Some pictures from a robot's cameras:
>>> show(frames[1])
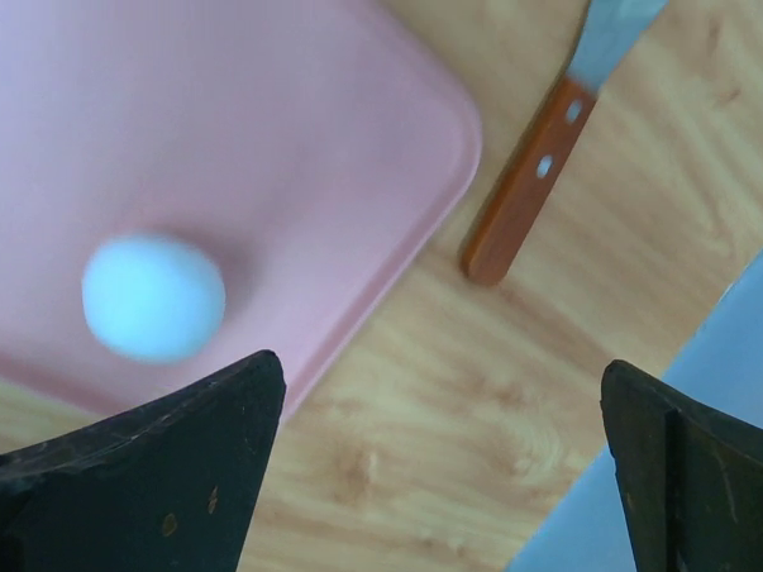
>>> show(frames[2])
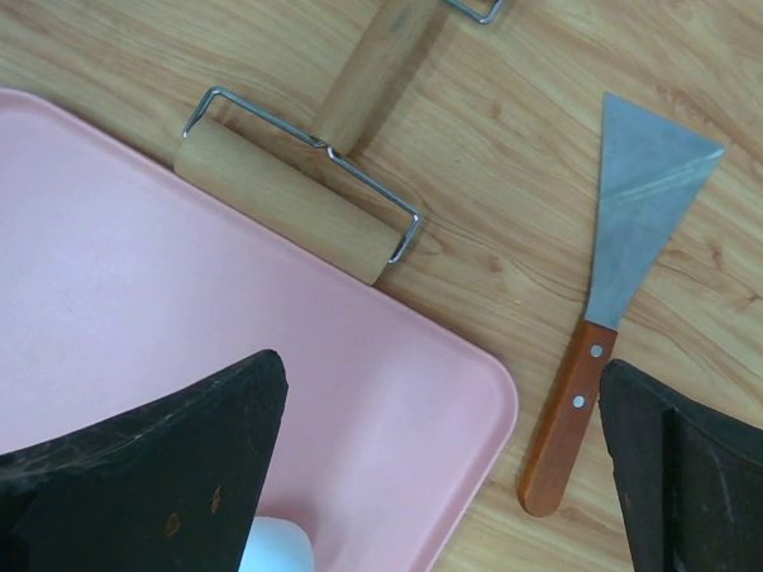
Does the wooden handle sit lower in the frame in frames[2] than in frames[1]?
yes
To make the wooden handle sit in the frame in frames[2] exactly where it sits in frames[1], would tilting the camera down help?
yes
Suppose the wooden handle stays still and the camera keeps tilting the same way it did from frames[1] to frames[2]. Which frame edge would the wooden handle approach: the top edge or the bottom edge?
the bottom edge
